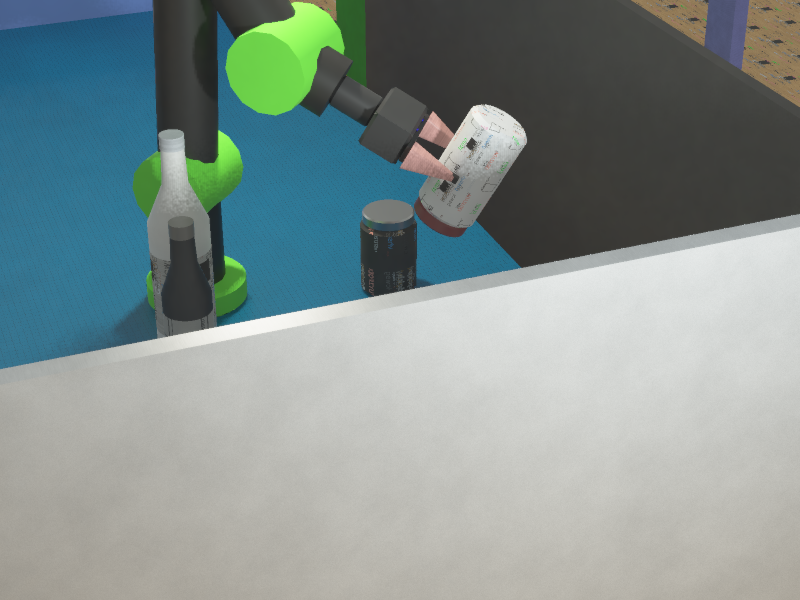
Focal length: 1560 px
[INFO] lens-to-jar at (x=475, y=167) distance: 6.0ft
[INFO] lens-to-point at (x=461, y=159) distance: 6.0ft
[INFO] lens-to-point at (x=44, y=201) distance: 7.8ft
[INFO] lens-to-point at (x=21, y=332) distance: 6.7ft
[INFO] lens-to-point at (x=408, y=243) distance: 6.8ft
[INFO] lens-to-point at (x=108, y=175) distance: 8.1ft
